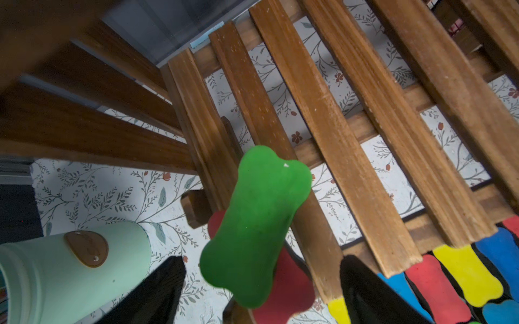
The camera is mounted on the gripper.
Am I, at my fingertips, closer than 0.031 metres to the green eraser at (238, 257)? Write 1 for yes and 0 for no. 1
